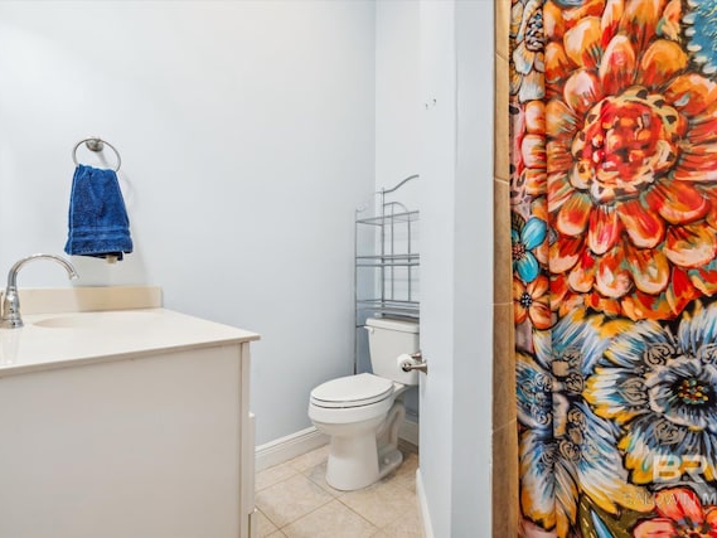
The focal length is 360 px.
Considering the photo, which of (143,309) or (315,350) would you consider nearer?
(143,309)

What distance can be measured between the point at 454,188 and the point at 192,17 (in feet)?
5.54

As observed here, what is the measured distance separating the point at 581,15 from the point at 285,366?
1.86 meters

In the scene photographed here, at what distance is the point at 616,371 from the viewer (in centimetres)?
73

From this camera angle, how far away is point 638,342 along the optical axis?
0.70 m

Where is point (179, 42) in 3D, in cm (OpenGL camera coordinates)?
(-82, 104, -168)

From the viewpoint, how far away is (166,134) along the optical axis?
1.66m

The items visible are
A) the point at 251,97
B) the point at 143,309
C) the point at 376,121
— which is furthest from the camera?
the point at 376,121

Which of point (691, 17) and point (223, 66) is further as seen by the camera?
point (223, 66)

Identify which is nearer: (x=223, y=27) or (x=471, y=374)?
(x=471, y=374)

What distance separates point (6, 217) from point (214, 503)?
4.11 ft

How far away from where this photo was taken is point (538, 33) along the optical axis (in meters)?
0.82

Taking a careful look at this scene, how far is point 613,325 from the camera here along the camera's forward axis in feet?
2.42

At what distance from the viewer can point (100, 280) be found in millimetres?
1514

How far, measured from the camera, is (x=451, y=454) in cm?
76

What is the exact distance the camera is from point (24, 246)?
54.1 inches

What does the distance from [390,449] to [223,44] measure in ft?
7.34

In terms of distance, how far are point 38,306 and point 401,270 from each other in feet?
5.50

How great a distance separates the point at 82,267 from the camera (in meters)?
1.48

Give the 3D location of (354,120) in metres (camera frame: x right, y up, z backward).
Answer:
(-0.02, 0.96, -2.32)

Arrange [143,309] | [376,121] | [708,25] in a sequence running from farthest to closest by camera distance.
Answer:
1. [376,121]
2. [143,309]
3. [708,25]

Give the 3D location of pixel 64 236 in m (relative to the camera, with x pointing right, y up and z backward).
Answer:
(-1.13, 0.13, -1.44)

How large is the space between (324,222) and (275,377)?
92 centimetres
